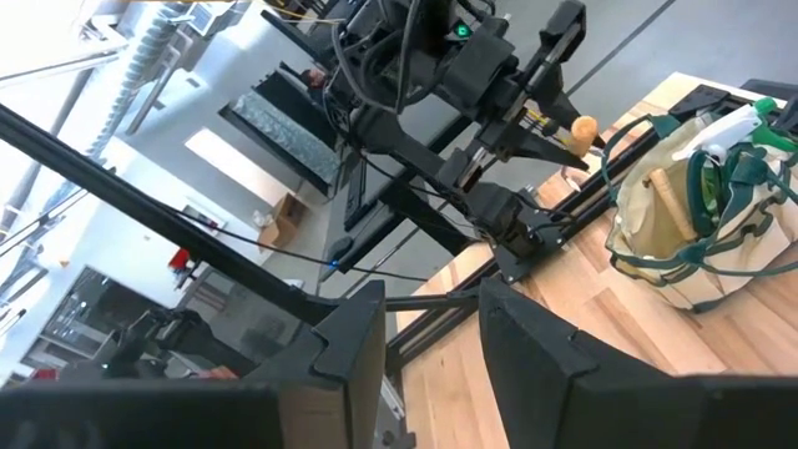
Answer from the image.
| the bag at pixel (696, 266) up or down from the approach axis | down |
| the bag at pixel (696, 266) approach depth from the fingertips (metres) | 0.27 |
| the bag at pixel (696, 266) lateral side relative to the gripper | right |
